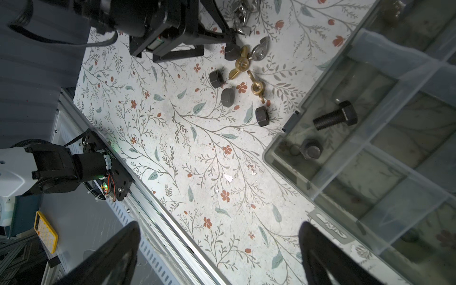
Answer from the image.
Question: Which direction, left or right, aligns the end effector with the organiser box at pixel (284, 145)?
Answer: right

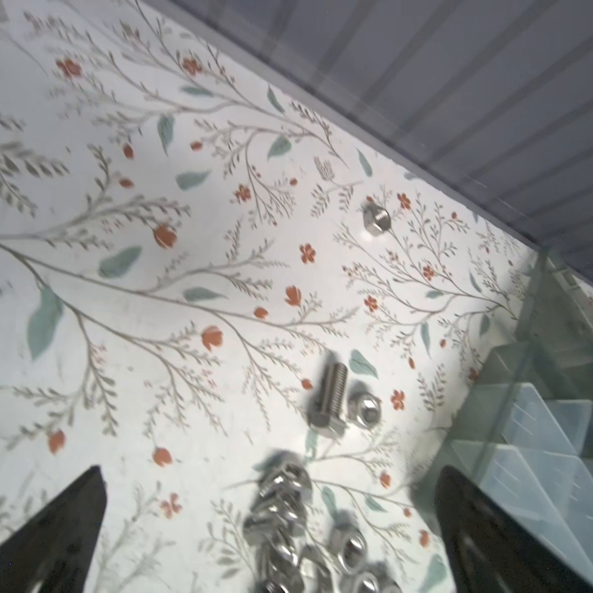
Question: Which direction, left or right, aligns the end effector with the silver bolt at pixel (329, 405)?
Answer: right

